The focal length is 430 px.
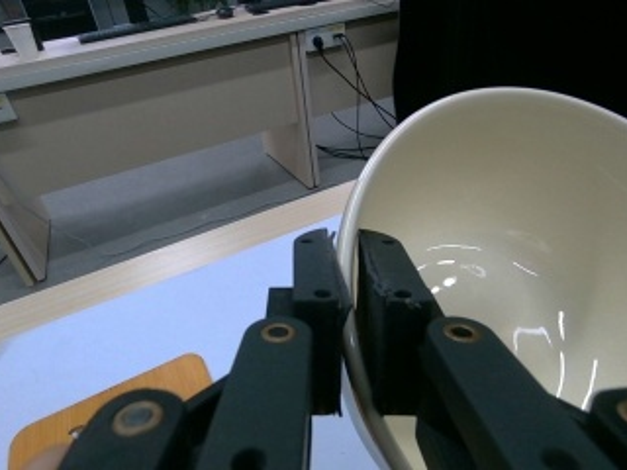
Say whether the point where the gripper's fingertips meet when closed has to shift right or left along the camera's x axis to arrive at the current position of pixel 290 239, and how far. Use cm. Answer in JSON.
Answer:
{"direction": "left", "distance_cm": 3.3}

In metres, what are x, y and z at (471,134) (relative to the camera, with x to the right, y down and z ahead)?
(0.056, -0.036, 0.153)

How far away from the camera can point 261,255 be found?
17.75 inches

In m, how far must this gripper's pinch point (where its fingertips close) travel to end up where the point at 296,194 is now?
1.869

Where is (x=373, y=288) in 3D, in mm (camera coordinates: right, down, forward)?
(11, 10, 81)

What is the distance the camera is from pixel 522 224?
0.550 ft

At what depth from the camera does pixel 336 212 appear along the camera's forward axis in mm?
541

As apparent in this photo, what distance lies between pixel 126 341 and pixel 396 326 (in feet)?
1.152

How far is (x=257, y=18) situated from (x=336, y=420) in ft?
5.141

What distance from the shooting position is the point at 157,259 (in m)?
0.500

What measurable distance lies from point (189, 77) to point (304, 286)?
1.599m

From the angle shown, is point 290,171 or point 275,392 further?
point 290,171

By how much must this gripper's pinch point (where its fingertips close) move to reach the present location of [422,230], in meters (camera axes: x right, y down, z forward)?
(0.033, -0.010, 0.050)

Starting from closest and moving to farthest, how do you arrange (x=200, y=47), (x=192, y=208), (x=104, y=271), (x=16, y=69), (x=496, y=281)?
1. (x=496, y=281)
2. (x=104, y=271)
3. (x=16, y=69)
4. (x=200, y=47)
5. (x=192, y=208)

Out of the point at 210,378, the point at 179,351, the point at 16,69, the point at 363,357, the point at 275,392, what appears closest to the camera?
the point at 275,392

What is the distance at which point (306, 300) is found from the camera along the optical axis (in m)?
0.076

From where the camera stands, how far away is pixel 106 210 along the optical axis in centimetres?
205.4

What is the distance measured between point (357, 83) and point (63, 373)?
5.543 ft

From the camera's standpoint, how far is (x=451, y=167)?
159mm

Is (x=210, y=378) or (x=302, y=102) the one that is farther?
(x=302, y=102)

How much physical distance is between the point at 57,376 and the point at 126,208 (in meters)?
1.860

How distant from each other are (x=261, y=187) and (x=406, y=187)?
1.964 meters

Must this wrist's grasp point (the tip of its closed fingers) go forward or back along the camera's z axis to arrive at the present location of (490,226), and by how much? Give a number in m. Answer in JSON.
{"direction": "forward", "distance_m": 0.054}

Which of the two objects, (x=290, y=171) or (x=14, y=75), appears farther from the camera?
(x=290, y=171)

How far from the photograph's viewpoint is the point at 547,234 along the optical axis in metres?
0.166

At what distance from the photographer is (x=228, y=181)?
7.143ft

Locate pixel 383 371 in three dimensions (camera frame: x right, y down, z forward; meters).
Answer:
(0.012, 0.024, 0.075)
